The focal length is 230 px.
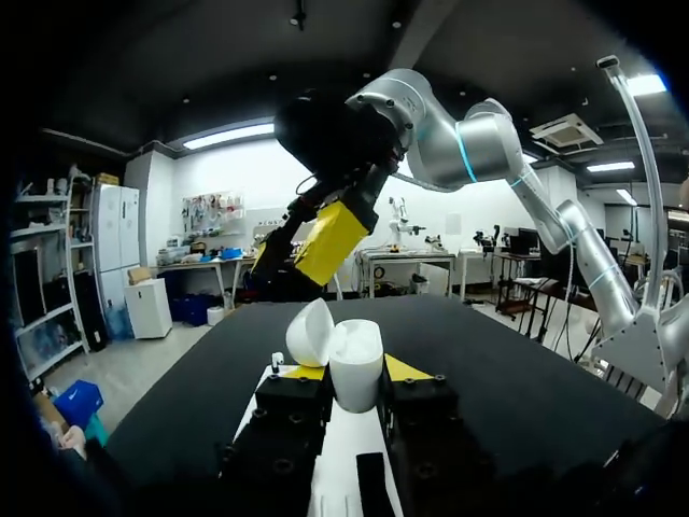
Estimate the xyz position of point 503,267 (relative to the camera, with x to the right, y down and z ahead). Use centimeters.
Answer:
(195.8, -5.0, 267.8)

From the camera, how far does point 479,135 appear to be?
0.740ft

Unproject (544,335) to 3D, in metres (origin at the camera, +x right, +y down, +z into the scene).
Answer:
(1.042, 0.364, 0.938)

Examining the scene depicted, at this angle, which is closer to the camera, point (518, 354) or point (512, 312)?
point (518, 354)

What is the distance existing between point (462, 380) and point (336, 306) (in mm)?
439

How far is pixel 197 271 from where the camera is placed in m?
2.739

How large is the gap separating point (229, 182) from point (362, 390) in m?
3.574

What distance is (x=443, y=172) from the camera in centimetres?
28.4

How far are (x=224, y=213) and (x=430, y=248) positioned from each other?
2.860 metres

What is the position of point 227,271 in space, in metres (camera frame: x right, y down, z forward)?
(-1.812, 0.009, 2.733)

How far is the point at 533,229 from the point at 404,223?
110.45 inches

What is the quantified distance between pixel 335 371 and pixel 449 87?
370.5cm

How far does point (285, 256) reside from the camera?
203 millimetres

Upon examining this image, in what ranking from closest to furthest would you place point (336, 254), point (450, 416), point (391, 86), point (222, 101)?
1. point (450, 416)
2. point (336, 254)
3. point (391, 86)
4. point (222, 101)

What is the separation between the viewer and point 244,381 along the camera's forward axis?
284 millimetres

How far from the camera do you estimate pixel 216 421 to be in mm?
190

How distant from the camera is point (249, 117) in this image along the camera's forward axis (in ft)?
7.959

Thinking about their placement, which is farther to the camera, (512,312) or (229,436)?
(512,312)

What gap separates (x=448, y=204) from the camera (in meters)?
3.130

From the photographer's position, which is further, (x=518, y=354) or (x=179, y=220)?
(x=179, y=220)

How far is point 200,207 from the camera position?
2746 mm

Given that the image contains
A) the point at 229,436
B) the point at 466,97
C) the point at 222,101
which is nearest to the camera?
the point at 229,436

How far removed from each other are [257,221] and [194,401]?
3056 mm
